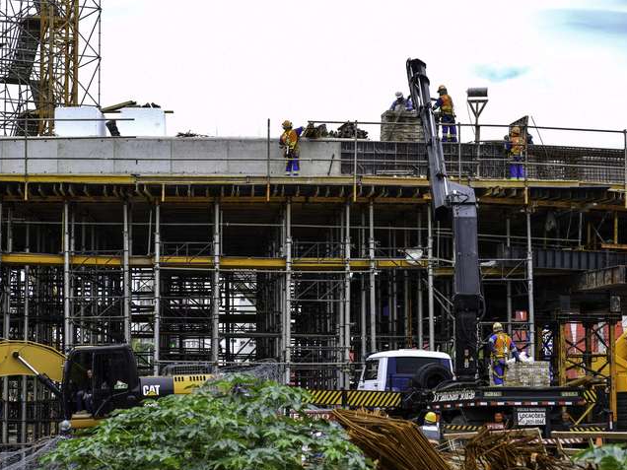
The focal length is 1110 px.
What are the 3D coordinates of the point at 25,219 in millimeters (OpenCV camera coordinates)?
(-8975, -491, 34436)

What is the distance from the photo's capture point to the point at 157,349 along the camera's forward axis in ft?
101

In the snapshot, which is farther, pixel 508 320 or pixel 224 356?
pixel 224 356

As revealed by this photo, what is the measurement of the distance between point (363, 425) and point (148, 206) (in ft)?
70.3

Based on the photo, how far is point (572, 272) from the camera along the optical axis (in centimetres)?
3393

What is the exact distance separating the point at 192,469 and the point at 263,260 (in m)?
21.7

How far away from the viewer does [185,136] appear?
33.8 m

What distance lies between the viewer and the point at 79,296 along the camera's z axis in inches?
1339

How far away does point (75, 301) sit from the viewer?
36.2 m

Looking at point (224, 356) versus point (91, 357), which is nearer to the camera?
point (91, 357)

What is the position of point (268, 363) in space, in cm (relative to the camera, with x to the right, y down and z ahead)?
(-121, 345, 2991)

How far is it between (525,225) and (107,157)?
13.5 m

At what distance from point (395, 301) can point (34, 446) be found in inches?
754

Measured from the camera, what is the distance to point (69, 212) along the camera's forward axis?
3279 centimetres

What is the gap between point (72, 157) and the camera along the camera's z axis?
33044 millimetres

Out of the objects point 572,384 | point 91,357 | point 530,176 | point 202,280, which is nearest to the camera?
point 91,357

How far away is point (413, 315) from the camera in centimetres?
3617

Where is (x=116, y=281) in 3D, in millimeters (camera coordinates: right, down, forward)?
(-6950, 1638, 39163)

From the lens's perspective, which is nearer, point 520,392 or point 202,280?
point 520,392

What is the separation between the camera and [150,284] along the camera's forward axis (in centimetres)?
4367

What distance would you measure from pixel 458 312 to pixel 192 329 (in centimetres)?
2021

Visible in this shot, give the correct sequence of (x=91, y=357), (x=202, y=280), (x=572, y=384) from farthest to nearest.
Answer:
(x=202, y=280) > (x=572, y=384) > (x=91, y=357)

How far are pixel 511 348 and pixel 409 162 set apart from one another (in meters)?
10.5
